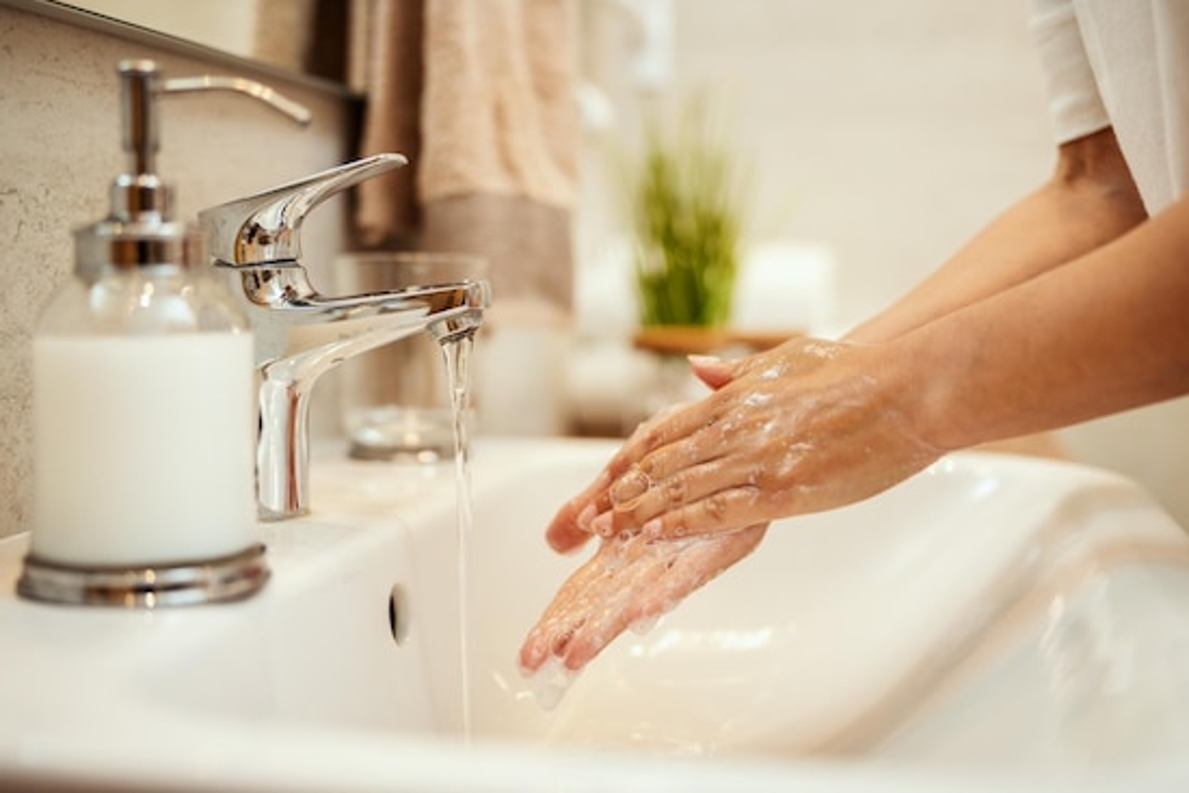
Width of the green potted plant please.
Answer:
91 mm
Width of the soap dispenser please.
Answer:
72 mm
Is it the chrome faucet or the soap dispenser that's farther from the camera?
Answer:
the chrome faucet
